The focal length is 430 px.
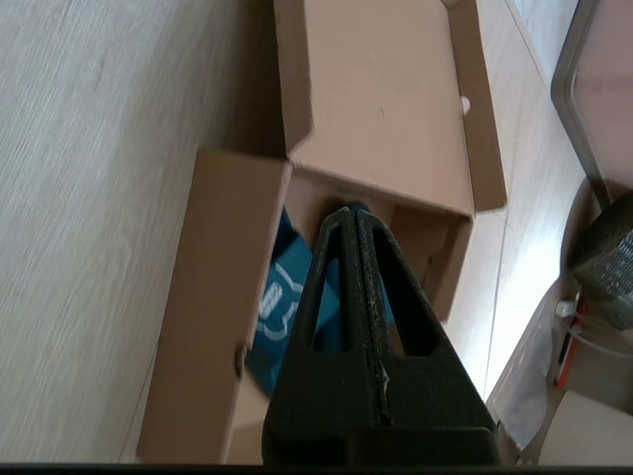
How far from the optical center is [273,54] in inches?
14.17

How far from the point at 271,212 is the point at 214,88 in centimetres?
11.1

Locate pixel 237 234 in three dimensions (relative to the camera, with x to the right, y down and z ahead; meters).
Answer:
(-0.059, -0.002, 0.318)

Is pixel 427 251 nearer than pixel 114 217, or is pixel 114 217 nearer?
pixel 114 217

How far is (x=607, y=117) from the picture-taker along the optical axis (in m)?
0.902

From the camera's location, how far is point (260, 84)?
358mm

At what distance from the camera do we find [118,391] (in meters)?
0.337

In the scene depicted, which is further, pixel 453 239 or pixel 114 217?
pixel 453 239

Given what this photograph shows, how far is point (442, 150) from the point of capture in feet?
1.563

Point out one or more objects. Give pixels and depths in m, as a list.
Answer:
- box wall (210, 296): 0.330 m

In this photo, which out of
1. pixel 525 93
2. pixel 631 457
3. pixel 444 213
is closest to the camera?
pixel 444 213

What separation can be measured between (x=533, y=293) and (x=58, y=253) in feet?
3.782

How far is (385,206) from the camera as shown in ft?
1.826

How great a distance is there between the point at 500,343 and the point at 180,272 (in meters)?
0.918

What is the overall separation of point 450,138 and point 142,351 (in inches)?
15.32

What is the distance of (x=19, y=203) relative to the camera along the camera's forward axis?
0.253 metres

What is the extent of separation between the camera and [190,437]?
33.0 cm

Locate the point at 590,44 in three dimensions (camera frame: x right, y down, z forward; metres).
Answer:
(0.532, -0.375, 0.829)
